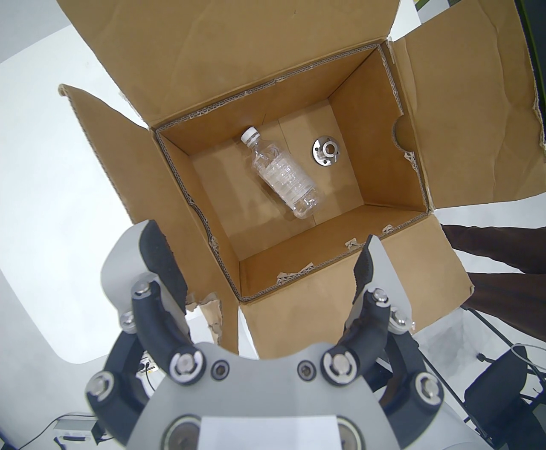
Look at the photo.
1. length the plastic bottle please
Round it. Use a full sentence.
Based on the photo, the length of the plastic bottle is estimated at 7 inches.
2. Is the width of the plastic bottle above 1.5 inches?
Yes
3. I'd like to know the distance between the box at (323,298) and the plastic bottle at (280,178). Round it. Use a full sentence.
The distance separating the box and the plastic bottle is roughly 8 inches.
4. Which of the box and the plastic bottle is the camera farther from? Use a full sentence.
Given the box and the plastic bottle, the farther one from the lens is the plastic bottle.
